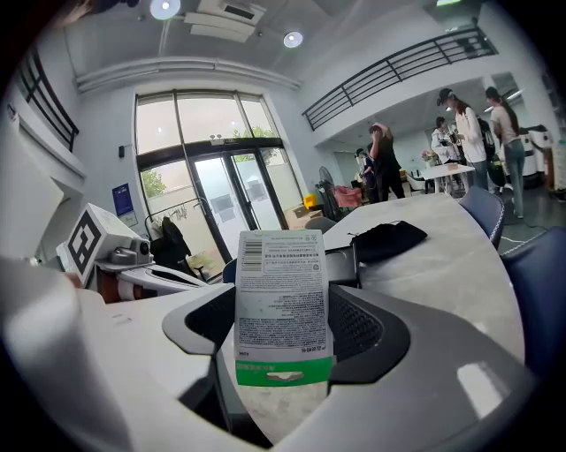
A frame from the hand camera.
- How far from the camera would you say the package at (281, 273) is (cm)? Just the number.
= 8.7
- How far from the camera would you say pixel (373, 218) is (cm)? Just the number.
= 62.0
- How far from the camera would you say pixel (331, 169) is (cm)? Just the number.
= 396.5
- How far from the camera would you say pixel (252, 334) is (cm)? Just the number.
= 7.3
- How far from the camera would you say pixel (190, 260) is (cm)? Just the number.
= 195.2
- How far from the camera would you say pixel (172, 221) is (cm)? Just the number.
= 182.0
